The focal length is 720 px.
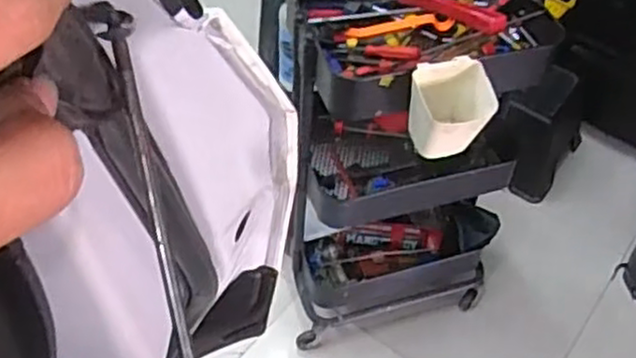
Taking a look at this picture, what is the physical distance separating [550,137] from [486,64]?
0.79 metres

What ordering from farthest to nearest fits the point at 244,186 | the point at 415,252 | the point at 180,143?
the point at 415,252 → the point at 244,186 → the point at 180,143

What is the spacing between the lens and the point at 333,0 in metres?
1.32

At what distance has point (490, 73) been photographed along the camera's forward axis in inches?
46.26

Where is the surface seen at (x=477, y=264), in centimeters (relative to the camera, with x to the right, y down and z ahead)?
(38.2, 20.3, 170.0)

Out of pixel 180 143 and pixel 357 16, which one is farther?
pixel 357 16

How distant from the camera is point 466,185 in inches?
55.68

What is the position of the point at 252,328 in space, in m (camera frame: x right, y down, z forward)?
(-0.055, 0.127, 0.616)

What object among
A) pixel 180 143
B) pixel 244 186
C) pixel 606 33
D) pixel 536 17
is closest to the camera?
pixel 180 143

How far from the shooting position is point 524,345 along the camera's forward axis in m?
1.67

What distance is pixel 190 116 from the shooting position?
28.5 cm

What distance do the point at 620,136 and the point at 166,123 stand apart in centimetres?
207.6

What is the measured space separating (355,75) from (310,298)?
64.0 centimetres

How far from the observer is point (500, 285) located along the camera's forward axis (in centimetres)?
170.7

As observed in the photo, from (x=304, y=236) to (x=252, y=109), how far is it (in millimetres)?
1253

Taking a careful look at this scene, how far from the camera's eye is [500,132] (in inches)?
58.85

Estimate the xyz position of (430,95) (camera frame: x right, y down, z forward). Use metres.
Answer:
(0.178, -0.131, 1.134)

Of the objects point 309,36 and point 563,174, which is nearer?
point 309,36

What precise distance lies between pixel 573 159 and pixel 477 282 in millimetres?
670

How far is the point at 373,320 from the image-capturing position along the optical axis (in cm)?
166.8

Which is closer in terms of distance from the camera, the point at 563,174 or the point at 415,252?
the point at 415,252

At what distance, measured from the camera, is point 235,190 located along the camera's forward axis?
0.35 meters

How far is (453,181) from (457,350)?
51.4cm
